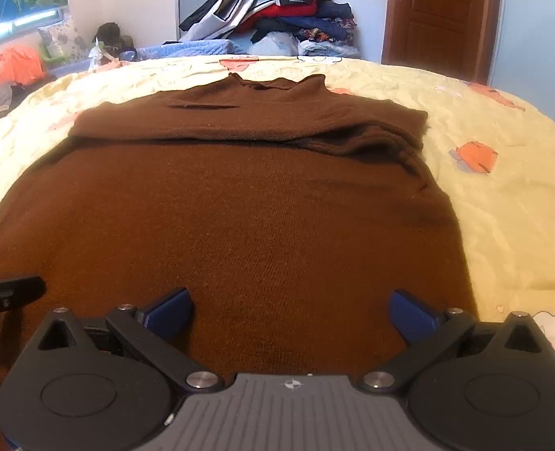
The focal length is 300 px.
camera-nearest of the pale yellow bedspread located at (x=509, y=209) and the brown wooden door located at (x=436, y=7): the pale yellow bedspread
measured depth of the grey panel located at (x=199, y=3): 78.9 inches
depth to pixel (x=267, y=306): 5.5 inches
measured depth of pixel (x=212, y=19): 59.8 inches
